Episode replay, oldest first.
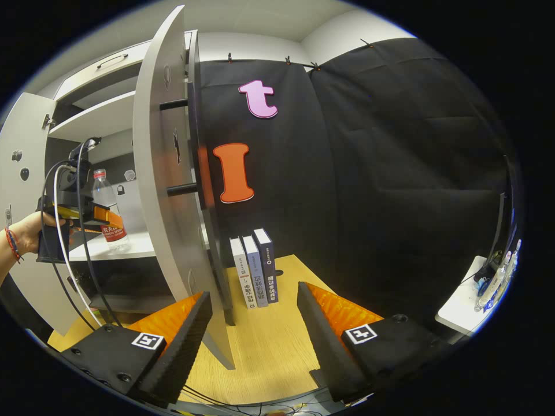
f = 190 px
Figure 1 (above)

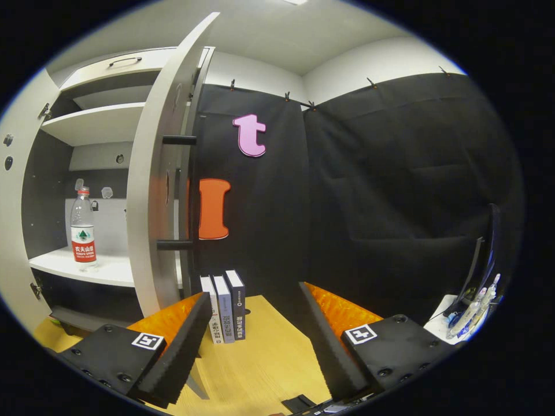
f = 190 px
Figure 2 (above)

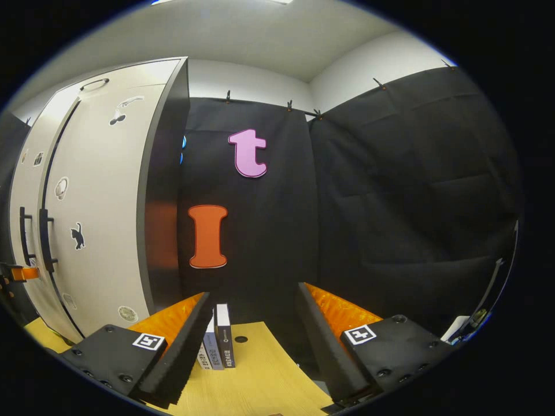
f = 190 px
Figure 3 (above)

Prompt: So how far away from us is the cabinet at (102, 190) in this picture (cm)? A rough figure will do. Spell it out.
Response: Twenty-two centimetres.

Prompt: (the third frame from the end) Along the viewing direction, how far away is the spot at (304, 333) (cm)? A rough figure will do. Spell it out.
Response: Forty-four centimetres.

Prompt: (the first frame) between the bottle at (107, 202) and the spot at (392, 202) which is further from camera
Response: The spot at (392, 202).

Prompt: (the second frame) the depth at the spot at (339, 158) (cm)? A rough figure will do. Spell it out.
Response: Ninety-eight centimetres.

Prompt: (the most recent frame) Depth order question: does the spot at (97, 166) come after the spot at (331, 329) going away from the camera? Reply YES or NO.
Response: YES.

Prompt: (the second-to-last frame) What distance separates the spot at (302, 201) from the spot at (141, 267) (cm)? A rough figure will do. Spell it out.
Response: Ninety-eight centimetres.

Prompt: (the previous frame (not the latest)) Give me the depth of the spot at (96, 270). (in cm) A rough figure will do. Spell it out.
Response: Twenty-six centimetres.

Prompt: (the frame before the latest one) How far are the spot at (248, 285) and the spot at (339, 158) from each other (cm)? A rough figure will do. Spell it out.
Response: Ninety-three centimetres.

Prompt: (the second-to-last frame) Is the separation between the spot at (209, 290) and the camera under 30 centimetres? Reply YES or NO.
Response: NO.

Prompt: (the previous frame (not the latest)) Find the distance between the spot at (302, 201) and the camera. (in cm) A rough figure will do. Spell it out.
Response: One hundred five centimetres.

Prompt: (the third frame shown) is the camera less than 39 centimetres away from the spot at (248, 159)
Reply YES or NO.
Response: NO.

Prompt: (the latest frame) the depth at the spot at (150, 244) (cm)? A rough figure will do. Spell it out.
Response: Twenty-nine centimetres.

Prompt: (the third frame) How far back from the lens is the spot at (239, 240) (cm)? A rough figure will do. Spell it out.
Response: Eighty-one centimetres.

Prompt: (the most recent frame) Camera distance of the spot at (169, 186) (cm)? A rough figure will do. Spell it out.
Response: Forty-five centimetres.

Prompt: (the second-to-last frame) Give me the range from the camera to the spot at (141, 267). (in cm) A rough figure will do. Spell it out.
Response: Nine centimetres.

